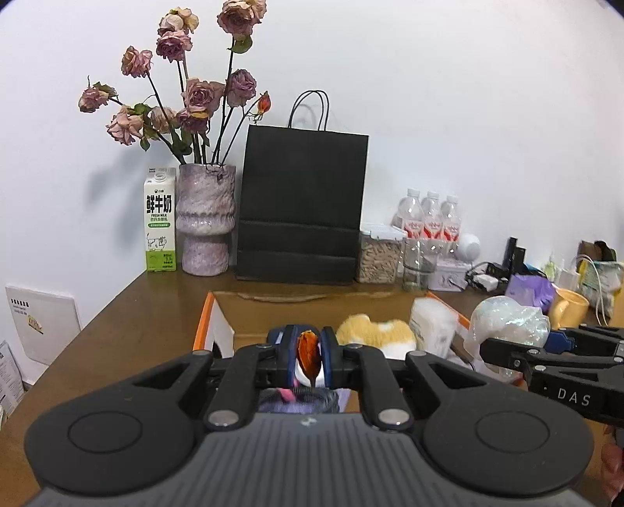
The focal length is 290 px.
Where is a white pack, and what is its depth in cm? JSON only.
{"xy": [432, 323], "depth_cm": 33.5}
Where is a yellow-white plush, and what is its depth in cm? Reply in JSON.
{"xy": [374, 331], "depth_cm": 35.5}
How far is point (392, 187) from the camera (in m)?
0.723
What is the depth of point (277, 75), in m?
0.611
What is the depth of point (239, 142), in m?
0.644
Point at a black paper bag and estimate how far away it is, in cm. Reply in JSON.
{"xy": [300, 210], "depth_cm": 60.5}
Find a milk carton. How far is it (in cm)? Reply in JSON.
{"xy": [160, 222], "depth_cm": 59.1}
